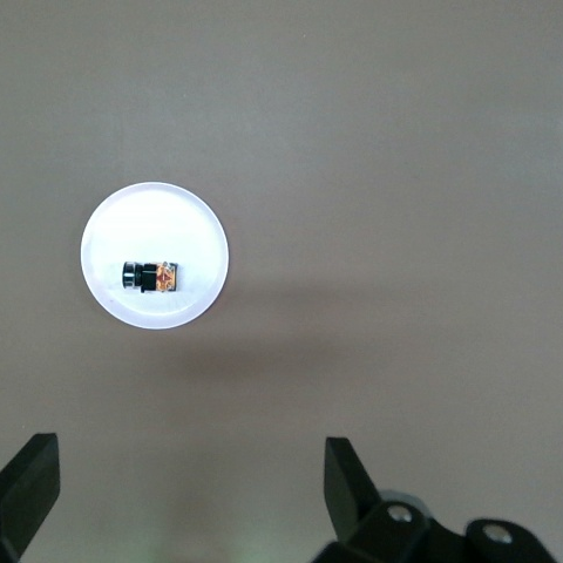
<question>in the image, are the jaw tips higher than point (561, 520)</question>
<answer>yes</answer>
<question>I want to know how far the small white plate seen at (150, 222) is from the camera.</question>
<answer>577 mm</answer>
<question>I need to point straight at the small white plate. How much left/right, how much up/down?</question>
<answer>left: 81 mm, then up: 89 mm</answer>
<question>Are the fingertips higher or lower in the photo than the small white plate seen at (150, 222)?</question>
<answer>lower</answer>
